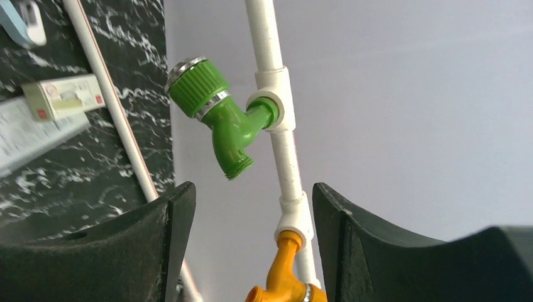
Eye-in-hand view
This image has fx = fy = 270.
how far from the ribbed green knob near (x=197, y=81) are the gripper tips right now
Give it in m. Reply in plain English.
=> The straight-line distance between the gripper tips and the ribbed green knob near (x=197, y=81) is 0.078 meters.
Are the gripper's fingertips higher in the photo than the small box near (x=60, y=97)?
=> No.
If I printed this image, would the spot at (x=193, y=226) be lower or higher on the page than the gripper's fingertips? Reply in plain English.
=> In the image, the spot at (x=193, y=226) appears lower than the gripper's fingertips.
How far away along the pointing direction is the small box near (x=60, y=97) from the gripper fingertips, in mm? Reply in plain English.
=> The approach depth from the fingertips to the small box near (x=60, y=97) is about 244 millimeters.
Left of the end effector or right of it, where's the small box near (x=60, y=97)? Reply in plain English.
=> The small box near (x=60, y=97) lies to the gripper's left.
